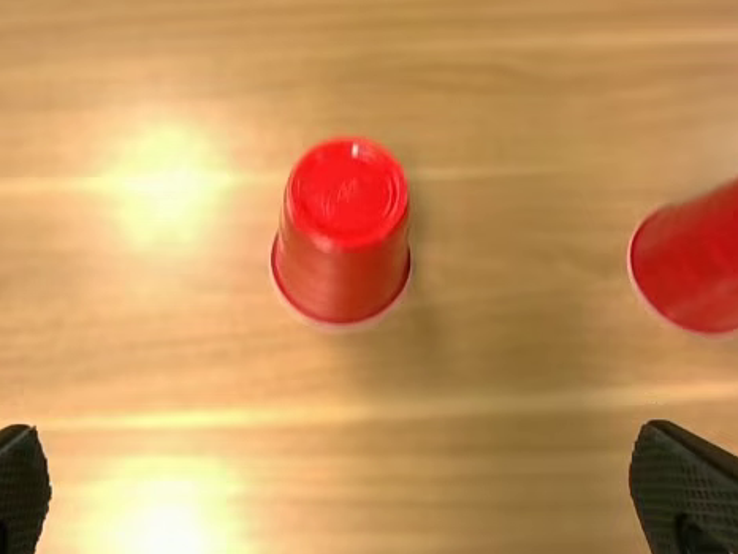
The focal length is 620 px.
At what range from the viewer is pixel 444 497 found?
0.385 meters

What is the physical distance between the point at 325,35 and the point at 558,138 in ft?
0.632

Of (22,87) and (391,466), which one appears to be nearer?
(391,466)

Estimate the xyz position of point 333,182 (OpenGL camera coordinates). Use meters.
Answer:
(-0.018, 0.048, -0.313)

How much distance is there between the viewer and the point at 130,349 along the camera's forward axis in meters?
0.392

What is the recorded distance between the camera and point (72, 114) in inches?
17.00

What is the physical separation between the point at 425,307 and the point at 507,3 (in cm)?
26.2

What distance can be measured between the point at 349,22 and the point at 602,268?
26.3 centimetres

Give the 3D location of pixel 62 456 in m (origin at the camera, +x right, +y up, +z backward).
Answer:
(-0.187, -0.110, -0.370)

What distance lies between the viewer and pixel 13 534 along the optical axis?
7.3 cm

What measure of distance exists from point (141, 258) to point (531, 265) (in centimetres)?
26.5

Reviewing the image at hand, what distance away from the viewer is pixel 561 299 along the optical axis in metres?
0.427

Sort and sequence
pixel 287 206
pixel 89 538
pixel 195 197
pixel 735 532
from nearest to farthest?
1. pixel 735 532
2. pixel 287 206
3. pixel 89 538
4. pixel 195 197

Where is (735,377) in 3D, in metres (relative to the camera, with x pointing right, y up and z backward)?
(0.242, -0.066, -0.423)

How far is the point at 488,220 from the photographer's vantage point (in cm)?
43.9

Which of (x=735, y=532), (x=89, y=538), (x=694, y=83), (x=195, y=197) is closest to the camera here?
(x=735, y=532)

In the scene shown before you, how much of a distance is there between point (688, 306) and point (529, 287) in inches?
3.87

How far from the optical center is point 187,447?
0.379m

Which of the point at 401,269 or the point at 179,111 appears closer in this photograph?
the point at 401,269

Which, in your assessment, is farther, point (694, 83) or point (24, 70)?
point (694, 83)

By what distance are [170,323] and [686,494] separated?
36.5cm

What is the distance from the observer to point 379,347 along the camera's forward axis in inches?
16.01

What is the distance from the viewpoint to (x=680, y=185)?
46.0 centimetres
